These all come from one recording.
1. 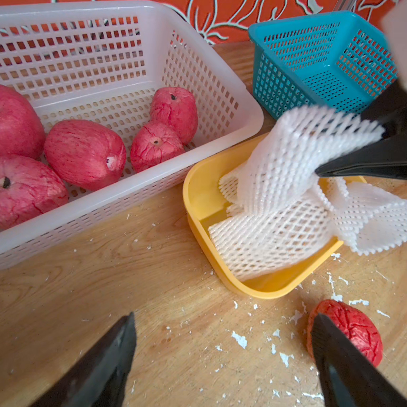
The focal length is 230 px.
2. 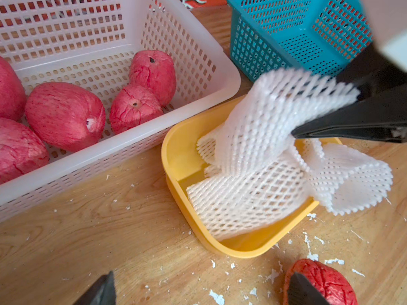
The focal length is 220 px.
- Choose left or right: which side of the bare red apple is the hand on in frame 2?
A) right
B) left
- A
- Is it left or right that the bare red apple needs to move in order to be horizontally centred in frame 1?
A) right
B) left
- A
